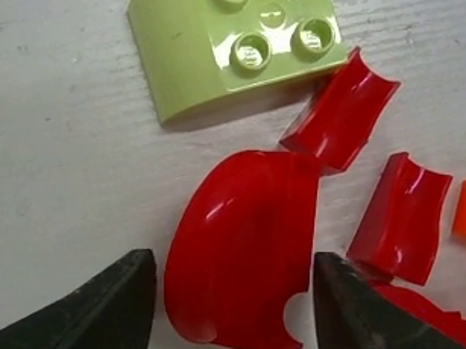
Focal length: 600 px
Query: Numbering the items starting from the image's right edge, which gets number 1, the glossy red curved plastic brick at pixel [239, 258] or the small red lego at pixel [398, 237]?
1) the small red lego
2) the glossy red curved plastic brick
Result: 1) the small red lego
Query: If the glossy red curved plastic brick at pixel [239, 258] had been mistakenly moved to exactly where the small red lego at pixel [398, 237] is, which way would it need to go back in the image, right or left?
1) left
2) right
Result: 1) left
